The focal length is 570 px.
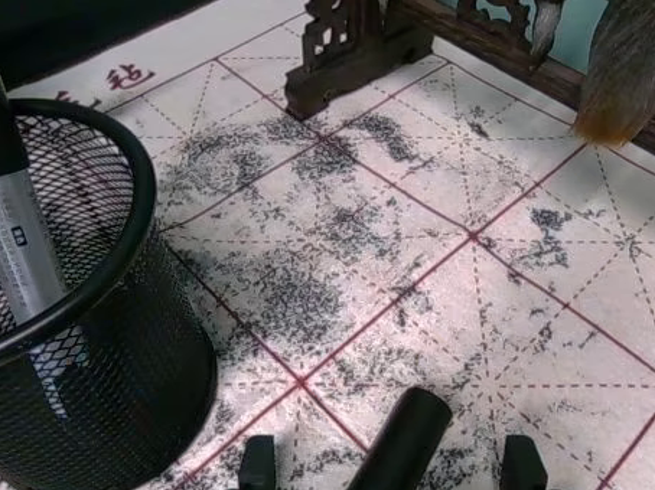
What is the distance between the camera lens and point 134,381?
159 mm

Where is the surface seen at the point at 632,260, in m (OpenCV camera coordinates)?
(0.133, 0.007, 0.239)

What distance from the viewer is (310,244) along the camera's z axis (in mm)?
253

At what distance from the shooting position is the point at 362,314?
0.747ft

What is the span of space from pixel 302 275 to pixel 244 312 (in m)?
0.03

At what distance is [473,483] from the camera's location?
0.602 ft

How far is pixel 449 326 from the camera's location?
8.74 inches

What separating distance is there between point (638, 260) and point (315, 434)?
0.16 meters

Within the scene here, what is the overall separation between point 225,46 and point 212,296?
184 millimetres

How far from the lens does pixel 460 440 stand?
0.19 m

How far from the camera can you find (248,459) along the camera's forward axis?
149 mm

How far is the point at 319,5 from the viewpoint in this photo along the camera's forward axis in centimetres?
27.7

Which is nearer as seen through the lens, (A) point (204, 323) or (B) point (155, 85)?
(A) point (204, 323)

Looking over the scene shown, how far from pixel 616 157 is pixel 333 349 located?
17.8 centimetres

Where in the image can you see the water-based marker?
(398, 448)

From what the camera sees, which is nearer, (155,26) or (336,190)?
(336,190)

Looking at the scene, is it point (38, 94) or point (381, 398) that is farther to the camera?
point (38, 94)

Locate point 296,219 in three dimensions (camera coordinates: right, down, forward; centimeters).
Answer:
(-1.4, -1.1, 26.3)
